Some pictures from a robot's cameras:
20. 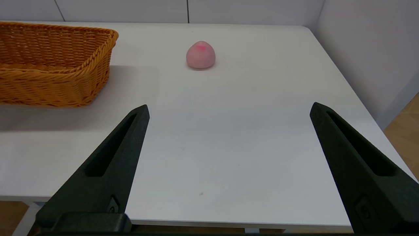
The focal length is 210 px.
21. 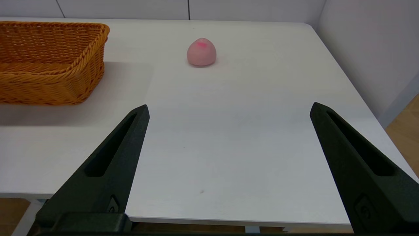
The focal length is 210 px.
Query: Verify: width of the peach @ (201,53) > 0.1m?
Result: no
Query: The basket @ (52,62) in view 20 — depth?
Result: 0.469m
